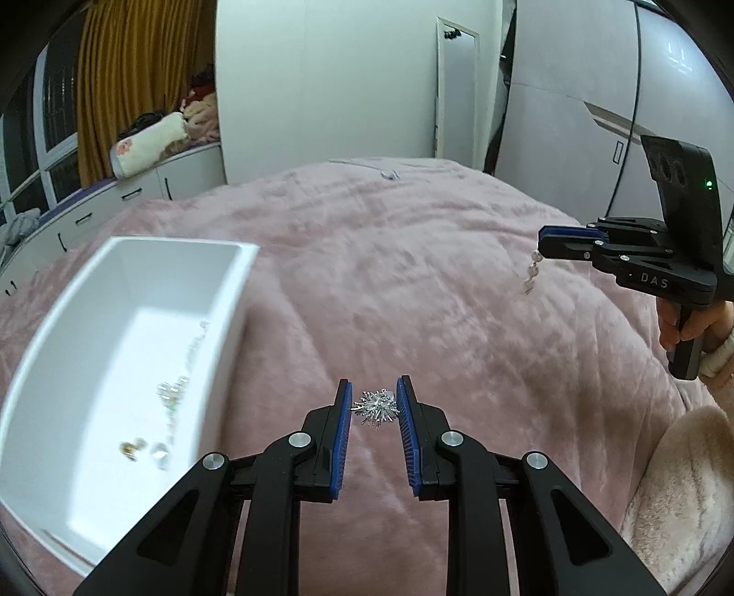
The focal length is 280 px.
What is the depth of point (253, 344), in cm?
27.2
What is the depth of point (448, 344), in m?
0.299
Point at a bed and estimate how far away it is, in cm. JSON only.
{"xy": [412, 284], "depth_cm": 36.8}
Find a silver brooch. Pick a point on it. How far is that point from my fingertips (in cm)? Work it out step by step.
Where the fingertips would meet: pixel (369, 389), depth ≈ 13.1 cm
Silver brooch: pixel (376, 406), depth ≈ 11.8 cm
Ahead = object depth - fingertip depth = 11.8 - 13.1 = -1.3 cm
Right of the fingertips ≈ 0.3 cm
Down from the fingertips ≈ 0.4 cm
Distance = sqrt(ahead^2 + right^2 + down^2) = sqrt((-1.3)^2 + 0.3^2 + 0.4^2) = 1.4 cm
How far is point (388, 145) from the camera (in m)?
1.355
